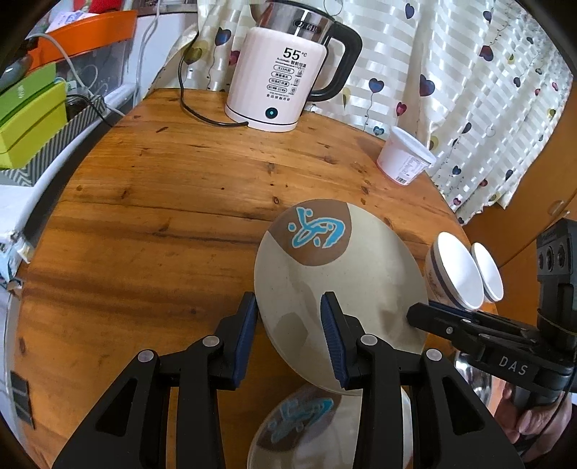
- depth at the bench at x=162, y=224: 18.8 cm
- the point at x=229, y=272 observed depth: 18.6 cm
- true distance the bench at x=162, y=224 to the point at x=139, y=144: 15.7 cm
- the point at x=390, y=170 z distance from camera: 39.6 cm
- more distant of the point at x=139, y=144 / the point at x=336, y=234: The point at x=139, y=144
- spatial distance the point at x=229, y=272 to the point at x=336, y=234: 9.5 cm
